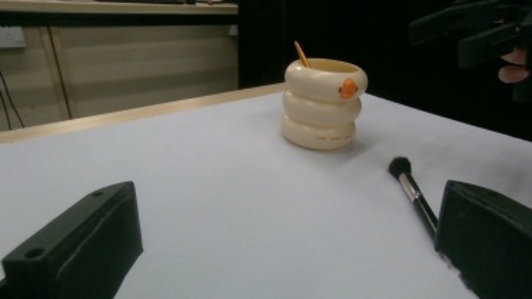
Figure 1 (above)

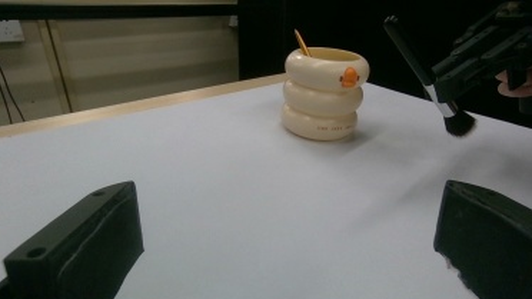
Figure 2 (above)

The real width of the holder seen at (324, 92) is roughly ten centimetres.
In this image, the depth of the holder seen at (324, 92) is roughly thirty-six centimetres.
